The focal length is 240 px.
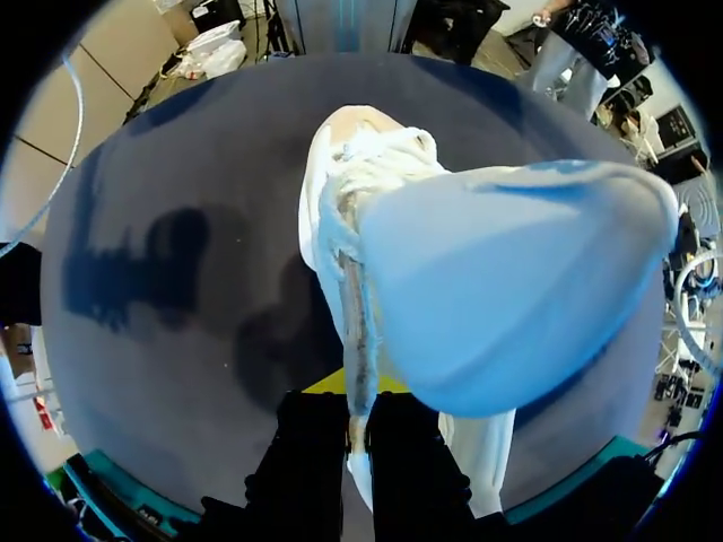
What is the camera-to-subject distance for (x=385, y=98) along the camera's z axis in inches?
7.73

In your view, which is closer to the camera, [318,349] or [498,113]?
[318,349]

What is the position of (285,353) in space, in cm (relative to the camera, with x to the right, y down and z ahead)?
(-5.9, 6.2, 17.7)

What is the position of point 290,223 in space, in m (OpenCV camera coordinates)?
(-0.055, -0.043, 0.184)

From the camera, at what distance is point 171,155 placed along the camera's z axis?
18.6cm

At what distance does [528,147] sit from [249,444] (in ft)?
1.436

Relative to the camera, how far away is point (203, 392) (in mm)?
172

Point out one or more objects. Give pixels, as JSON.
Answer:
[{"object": "tongue", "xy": [508, 283]}, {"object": "shoe", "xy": [319, 226]}]

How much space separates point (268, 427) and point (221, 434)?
0.058 m

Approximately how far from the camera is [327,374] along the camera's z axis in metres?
0.177

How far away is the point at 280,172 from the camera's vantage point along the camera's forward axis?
0.187 meters

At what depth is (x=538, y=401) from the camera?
177 mm

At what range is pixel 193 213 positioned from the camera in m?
0.183

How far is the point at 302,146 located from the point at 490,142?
0.632 feet

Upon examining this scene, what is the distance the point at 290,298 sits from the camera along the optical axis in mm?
181

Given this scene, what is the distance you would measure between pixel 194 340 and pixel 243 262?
8.9 centimetres

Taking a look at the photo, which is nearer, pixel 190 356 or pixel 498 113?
pixel 190 356

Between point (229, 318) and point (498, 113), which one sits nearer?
point (229, 318)
